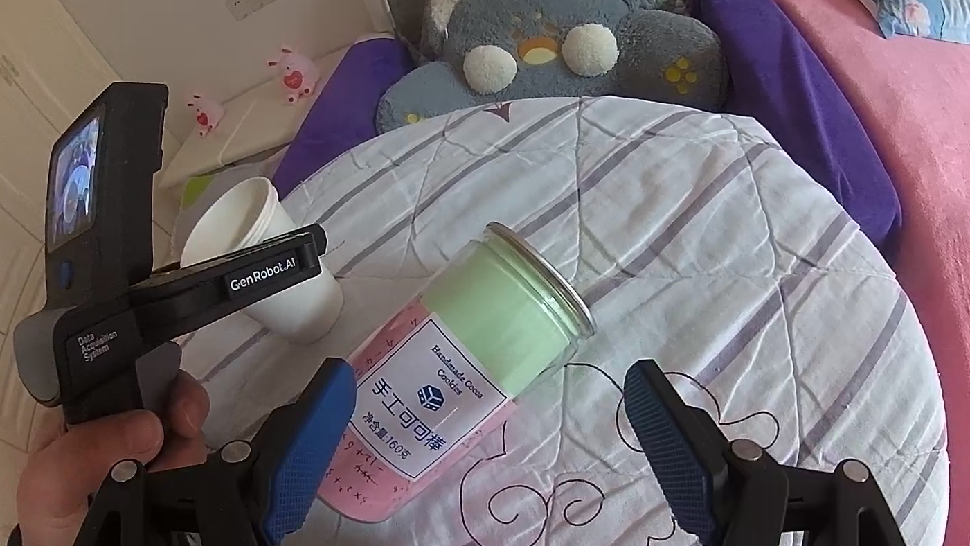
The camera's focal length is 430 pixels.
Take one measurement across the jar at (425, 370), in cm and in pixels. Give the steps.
True size ≈ 5.9 cm
Edge pixels: (382, 326), (485, 433)
Apparent size = √((485 - 382)² + (433 - 326)²) = 149 px
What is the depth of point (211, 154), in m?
1.13
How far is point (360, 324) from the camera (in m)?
0.25
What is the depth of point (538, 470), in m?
0.17
